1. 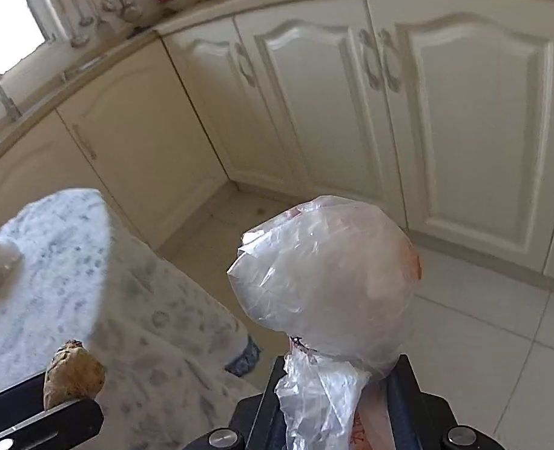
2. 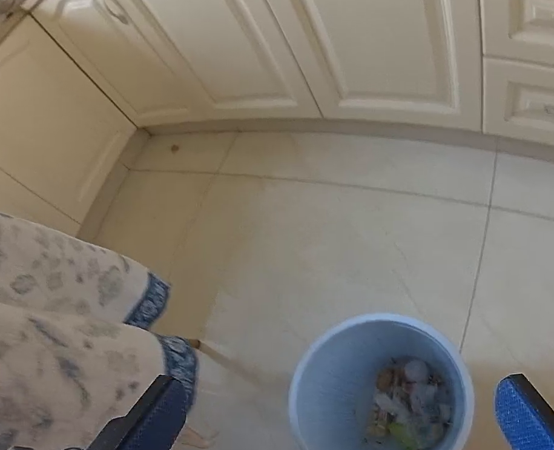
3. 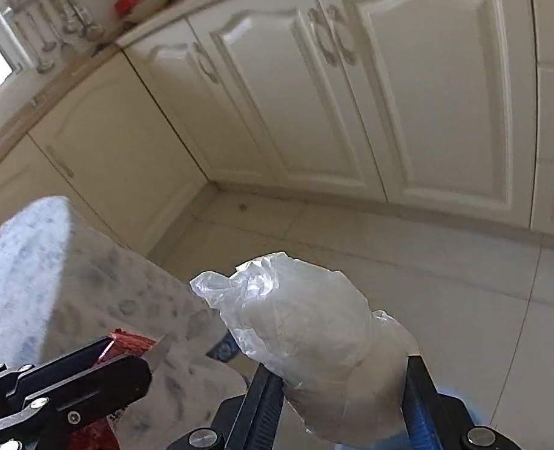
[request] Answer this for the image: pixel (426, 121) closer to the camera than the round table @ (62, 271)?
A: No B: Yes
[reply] A: No
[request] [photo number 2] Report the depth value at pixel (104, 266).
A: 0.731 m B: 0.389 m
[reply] B: 0.389 m
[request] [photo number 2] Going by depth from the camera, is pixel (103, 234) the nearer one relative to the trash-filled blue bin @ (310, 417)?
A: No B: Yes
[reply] A: No
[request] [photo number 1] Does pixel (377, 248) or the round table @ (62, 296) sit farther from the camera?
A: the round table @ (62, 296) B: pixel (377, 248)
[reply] A: the round table @ (62, 296)
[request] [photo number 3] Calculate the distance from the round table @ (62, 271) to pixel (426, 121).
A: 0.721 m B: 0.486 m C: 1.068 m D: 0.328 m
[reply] A: 0.721 m
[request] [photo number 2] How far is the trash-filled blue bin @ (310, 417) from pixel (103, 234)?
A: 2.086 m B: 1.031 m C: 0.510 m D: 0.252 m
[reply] B: 1.031 m
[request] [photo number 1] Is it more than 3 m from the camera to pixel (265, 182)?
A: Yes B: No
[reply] B: No
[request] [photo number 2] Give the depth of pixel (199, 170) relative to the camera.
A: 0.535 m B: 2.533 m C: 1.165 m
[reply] C: 1.165 m
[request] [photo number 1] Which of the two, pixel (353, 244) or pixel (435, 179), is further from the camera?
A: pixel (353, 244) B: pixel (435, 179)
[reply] B: pixel (435, 179)
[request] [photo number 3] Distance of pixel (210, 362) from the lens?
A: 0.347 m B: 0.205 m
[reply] A: 0.347 m
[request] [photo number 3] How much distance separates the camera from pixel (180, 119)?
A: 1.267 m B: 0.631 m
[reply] A: 1.267 m
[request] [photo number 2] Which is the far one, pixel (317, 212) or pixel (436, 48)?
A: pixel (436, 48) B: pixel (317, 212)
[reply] B: pixel (317, 212)
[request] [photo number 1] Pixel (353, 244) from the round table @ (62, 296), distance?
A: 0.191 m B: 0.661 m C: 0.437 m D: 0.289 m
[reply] D: 0.289 m
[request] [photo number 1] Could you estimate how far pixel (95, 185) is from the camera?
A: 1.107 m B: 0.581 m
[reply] A: 1.107 m
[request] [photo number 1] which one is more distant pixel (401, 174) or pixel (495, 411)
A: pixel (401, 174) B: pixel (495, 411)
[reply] A: pixel (401, 174)
